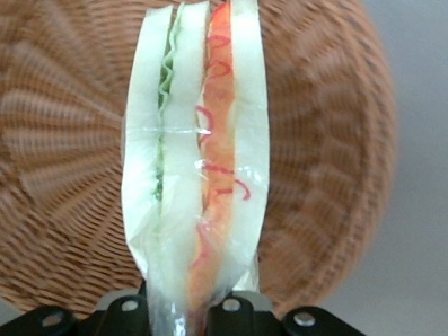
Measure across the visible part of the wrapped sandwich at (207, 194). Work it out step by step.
True size ≈ 4.5 cm
Endpoints: (122, 194), (268, 194)
Size in pixels = 268 − 122 = 146 px
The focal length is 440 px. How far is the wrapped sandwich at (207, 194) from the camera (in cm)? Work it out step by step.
Distance = focal length × true size ÷ size in pixels = 440 × 4.5 ÷ 146 = 13.6 cm
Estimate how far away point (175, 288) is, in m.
0.122
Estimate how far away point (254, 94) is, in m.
0.144
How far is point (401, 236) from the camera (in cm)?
31.9
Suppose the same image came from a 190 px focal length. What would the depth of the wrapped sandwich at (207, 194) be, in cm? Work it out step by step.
Distance = focal length × true size ÷ size in pixels = 190 × 4.5 ÷ 146 = 5.9 cm
